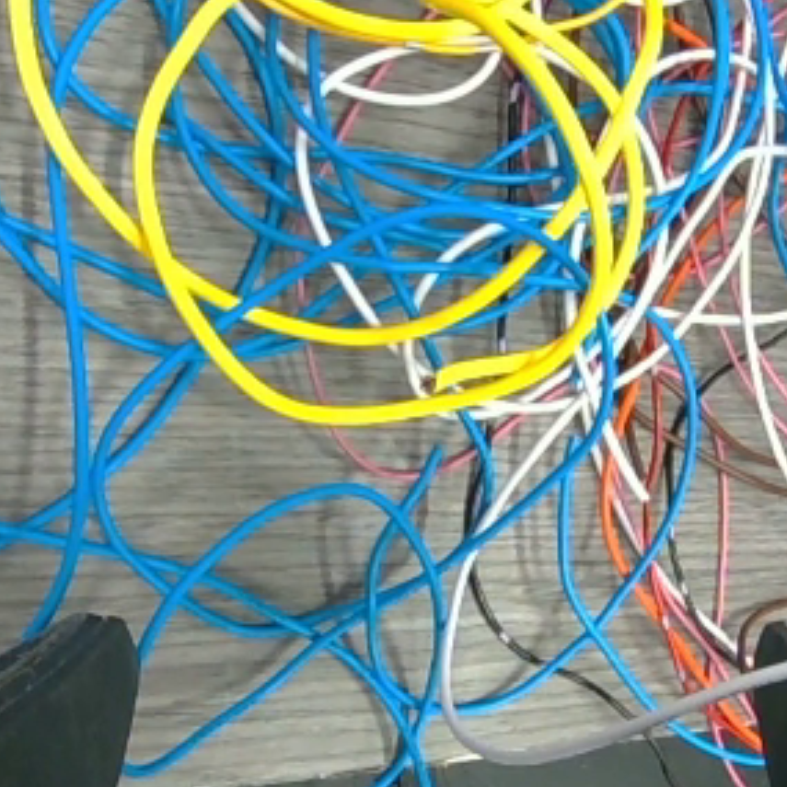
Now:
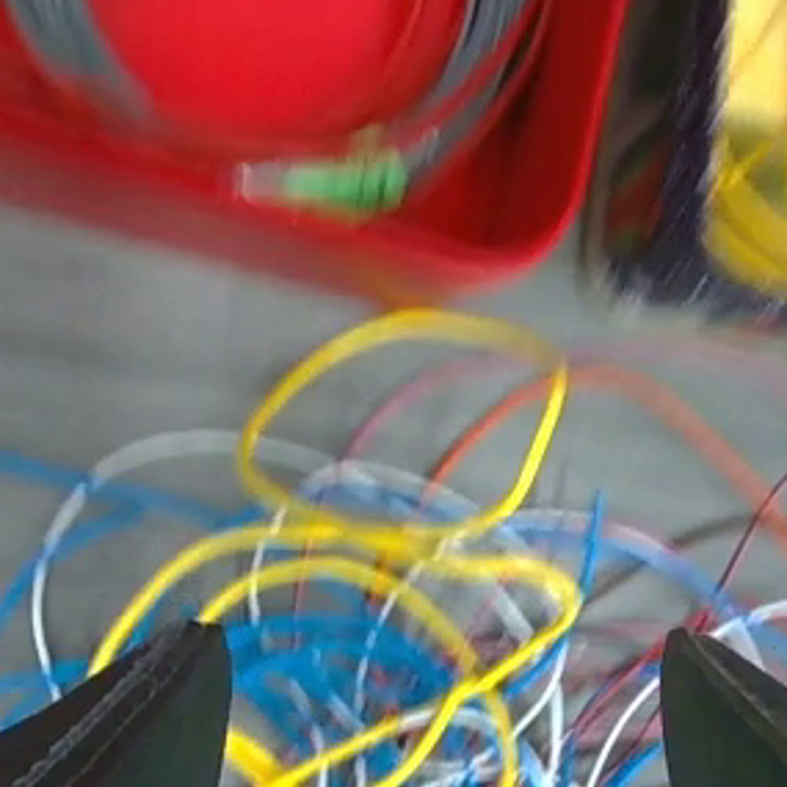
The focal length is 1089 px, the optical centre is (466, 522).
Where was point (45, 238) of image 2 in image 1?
out of view
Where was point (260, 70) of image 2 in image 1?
out of view
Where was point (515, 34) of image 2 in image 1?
out of view
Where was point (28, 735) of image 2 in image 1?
on the gripper
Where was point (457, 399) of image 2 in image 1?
out of view
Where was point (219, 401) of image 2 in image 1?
out of view
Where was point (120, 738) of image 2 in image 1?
on the gripper
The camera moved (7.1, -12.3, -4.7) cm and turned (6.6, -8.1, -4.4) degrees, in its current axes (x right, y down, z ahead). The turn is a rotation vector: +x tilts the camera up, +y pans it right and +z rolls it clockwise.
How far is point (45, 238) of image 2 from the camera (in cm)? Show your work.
Match in image 1: out of view, so can't triangulate
Depth ≈ 22.6 cm
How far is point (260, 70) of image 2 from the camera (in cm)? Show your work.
Match in image 1: out of view, so can't triangulate
Depth ≈ 23.7 cm
